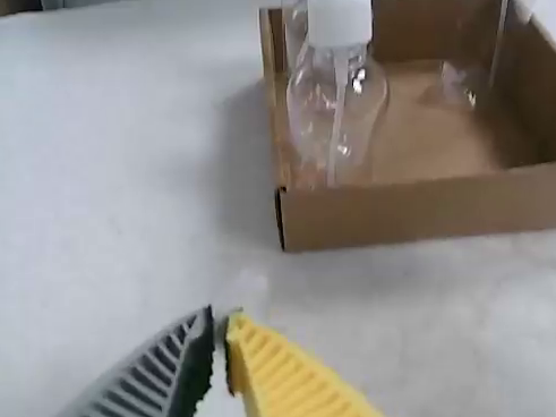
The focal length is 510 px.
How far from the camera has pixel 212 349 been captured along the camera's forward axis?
0.120 m

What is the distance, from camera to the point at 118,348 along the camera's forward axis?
238mm

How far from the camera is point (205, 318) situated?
0.390ft

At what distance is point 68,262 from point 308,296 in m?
0.132

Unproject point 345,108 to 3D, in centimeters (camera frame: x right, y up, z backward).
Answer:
(2.8, 4.1, -21.1)

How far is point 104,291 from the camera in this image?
26.0 cm

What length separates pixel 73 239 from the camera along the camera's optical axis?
28.4 centimetres

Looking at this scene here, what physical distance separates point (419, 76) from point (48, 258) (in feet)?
0.841

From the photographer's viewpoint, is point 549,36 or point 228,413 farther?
point 549,36

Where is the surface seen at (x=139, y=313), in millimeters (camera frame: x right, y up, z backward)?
(-69, -52, -250)

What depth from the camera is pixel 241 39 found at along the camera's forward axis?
1.295 ft

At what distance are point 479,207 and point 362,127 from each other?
7.3 cm

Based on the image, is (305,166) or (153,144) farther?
(153,144)

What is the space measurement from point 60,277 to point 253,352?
7.58 inches

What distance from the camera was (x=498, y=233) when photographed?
26.6 cm

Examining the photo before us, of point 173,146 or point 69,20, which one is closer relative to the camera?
point 173,146

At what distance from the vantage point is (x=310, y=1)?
190mm
